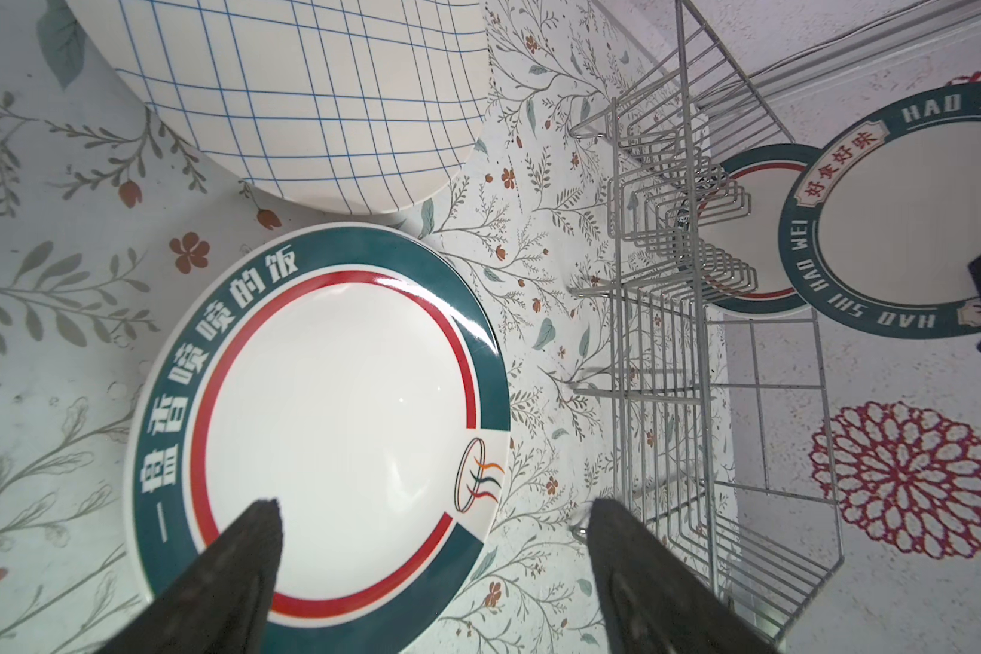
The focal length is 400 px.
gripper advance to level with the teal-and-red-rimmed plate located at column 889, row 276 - 24 cm
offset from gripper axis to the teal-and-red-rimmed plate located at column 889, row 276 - 37 cm to the right and 5 cm down
